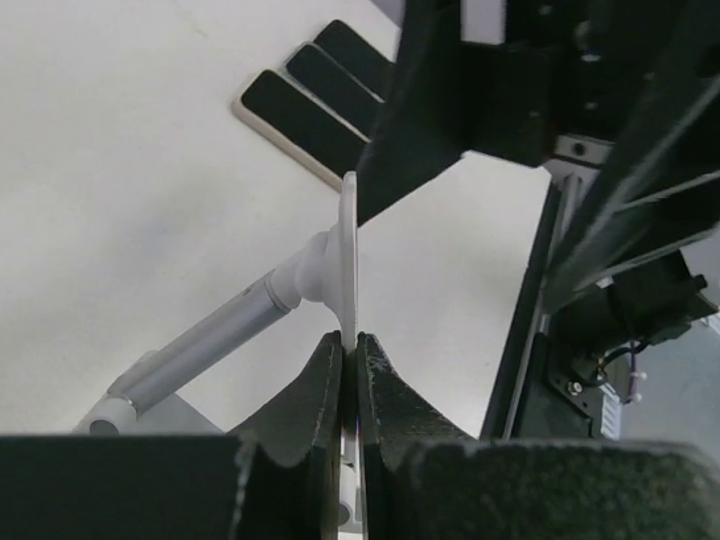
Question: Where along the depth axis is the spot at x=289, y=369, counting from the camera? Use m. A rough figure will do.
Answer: 0.37 meters.

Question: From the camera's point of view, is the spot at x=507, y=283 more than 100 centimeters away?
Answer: Nope.

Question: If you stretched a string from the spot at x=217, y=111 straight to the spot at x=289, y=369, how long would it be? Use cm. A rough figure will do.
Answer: 23 centimeters.

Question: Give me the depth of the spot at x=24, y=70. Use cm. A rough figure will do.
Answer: 36 centimeters.

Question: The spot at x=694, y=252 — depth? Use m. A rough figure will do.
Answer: 0.45 meters.

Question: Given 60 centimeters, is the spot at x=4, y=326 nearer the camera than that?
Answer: Yep.

